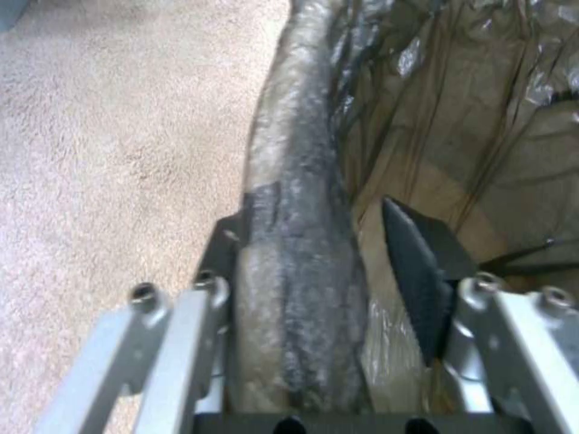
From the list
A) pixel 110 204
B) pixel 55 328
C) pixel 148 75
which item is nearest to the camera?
pixel 55 328

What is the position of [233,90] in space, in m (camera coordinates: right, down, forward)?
(-0.067, -0.114, 0.347)

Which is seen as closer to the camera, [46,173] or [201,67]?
[46,173]

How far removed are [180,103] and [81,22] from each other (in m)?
0.14

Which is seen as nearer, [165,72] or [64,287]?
[64,287]

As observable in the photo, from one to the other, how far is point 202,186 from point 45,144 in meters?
0.16

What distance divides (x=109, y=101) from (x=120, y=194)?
0.09 m

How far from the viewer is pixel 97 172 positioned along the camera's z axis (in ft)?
0.97

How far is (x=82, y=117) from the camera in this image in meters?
0.31

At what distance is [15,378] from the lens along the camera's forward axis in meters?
0.24

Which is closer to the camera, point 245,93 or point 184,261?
point 184,261

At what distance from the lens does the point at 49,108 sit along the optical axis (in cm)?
30.4

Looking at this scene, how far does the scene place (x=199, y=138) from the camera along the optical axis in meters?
0.32

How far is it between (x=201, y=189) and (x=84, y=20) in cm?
21.2

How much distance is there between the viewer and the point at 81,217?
28.1 centimetres

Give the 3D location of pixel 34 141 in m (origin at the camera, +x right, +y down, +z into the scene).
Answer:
(-0.256, -0.058, 0.292)

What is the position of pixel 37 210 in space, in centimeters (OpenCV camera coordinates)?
(-23.8, -0.6, 27.5)

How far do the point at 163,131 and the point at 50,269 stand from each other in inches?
5.62

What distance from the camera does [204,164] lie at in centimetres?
31.8

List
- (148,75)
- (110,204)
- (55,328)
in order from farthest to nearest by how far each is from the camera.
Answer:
(148,75) > (110,204) > (55,328)

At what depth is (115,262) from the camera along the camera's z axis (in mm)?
276

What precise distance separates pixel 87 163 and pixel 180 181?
9.2cm

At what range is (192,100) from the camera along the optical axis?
1.098 feet
